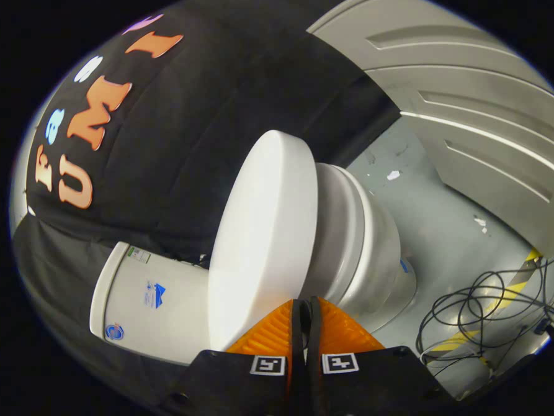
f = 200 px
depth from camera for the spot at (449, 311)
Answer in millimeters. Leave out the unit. 296
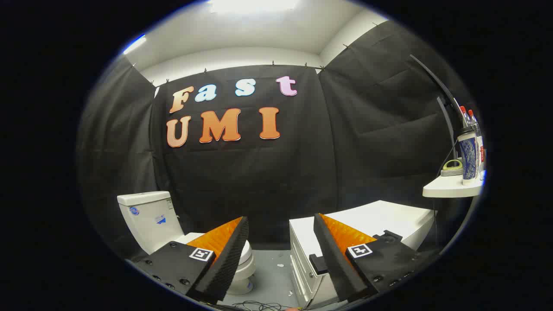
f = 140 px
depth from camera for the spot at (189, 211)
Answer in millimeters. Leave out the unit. 1157
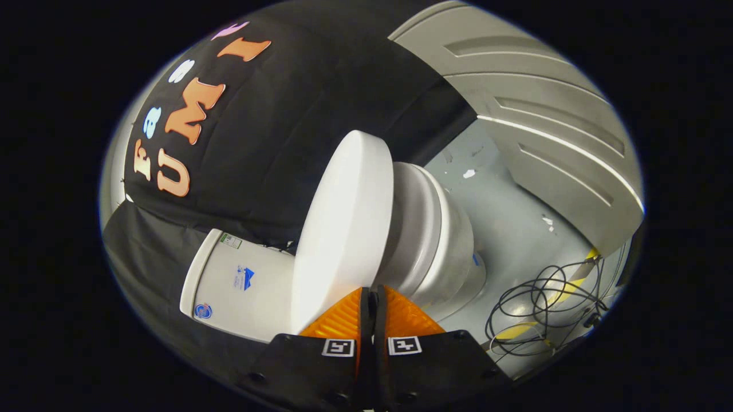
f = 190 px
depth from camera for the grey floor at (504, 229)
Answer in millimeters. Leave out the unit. 474
